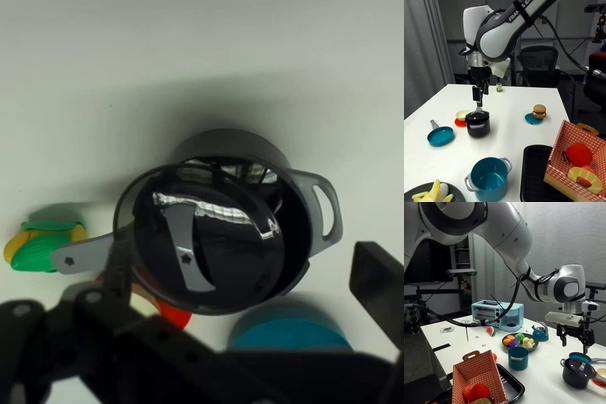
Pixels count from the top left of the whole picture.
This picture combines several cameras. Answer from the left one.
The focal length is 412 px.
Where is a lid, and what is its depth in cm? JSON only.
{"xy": [243, 245], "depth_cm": 25.3}
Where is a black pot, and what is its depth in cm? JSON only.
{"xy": [227, 145], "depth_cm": 26.5}
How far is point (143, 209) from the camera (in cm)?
26.7
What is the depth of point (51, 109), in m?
0.334
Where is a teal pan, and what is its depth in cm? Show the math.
Location: (289, 334)
Endpoints: (234, 326), (340, 328)
Size in the image = sqrt((340 - 234)^2 + (328 - 326)^2) = 106 px
True size: about 9.2 cm
Depth = focal length * true size / size in the image = 412 * 9.2 / 106 = 35.8 cm
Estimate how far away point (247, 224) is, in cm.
24.8
